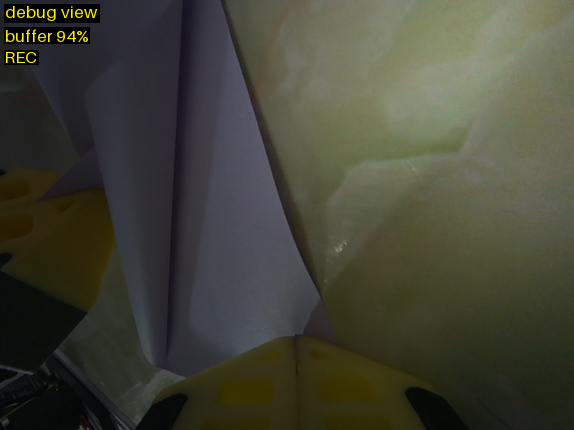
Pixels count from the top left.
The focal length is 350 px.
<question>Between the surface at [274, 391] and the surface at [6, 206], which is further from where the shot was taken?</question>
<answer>The surface at [6, 206].</answer>
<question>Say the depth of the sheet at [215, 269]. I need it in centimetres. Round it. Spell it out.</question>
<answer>Ten centimetres.</answer>
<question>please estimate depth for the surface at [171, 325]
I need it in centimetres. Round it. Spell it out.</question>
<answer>Fourteen centimetres.</answer>
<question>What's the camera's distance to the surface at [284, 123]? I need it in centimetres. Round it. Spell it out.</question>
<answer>Seven centimetres.</answer>
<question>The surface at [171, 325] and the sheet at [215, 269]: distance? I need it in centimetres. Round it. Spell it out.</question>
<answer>Five centimetres.</answer>
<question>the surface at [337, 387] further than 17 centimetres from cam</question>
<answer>No.</answer>
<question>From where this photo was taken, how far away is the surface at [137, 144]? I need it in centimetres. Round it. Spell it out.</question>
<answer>Eight centimetres.</answer>
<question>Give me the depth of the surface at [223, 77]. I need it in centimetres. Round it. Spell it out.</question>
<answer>Seven centimetres.</answer>
